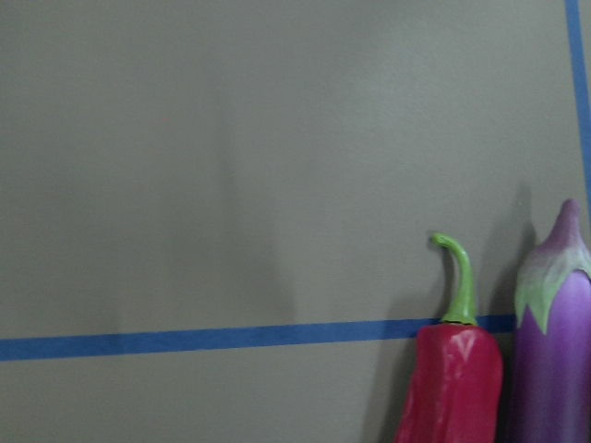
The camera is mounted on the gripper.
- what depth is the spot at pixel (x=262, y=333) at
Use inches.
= 8.6
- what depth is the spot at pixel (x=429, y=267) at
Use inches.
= 9.3
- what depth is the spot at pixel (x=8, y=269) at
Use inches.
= 8.0
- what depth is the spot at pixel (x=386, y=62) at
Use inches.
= 9.7
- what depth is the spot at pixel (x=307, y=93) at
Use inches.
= 9.3
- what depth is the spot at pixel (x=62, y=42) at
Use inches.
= 8.6
